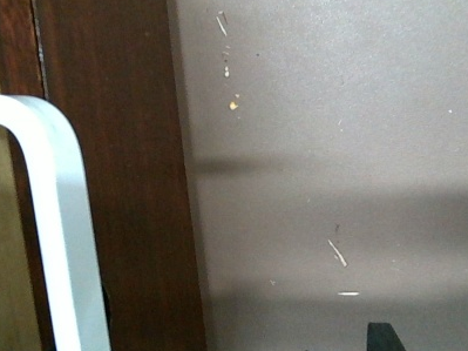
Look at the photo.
Distance from the claw tips to the white handle at (60,225) is estimated at 79 mm.
